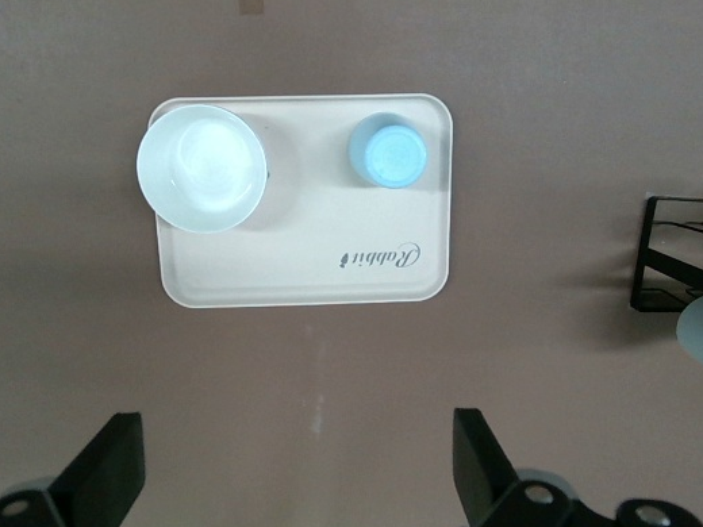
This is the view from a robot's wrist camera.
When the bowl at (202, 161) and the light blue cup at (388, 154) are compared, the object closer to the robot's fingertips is the light blue cup.
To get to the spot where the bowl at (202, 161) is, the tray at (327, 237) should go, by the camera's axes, 12.6 cm left, 7.7 cm up and 3.6 cm back.
